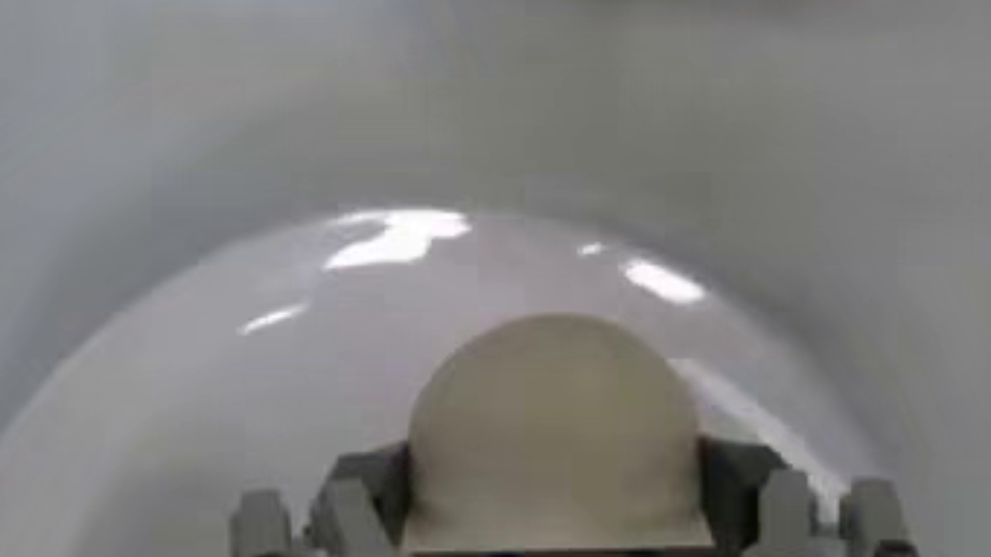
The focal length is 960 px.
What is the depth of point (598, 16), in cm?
34.5
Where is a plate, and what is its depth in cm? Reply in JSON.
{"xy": [85, 494], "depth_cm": 29.4}
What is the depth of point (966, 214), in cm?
34.4
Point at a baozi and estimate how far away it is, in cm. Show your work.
Location: (552, 430)
Edge pixels: (410, 438), (702, 426)
Apparent size = √((702 − 410)² + (438 − 426)²) = 292 px
Physical size ≈ 6.9 cm
Distance from the camera = focal length × physical size ÷ apparent size = 960 × 6.9 ÷ 292 = 22.7 cm
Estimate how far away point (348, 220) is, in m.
0.300
